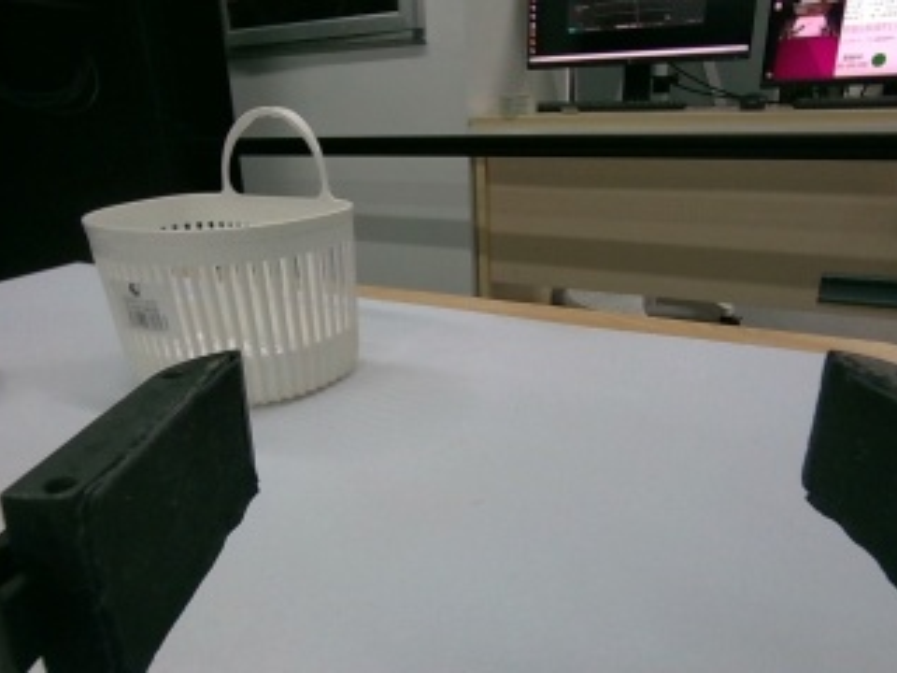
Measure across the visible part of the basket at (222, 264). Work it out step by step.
Physical span: about 14.6 cm
Edge pixels: (119, 332), (352, 215)
Span in the image = sqrt((352 - 119)^2 + (332 - 215)^2) = 261 px
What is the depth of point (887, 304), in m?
1.272
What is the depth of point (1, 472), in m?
0.283
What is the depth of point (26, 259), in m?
1.398
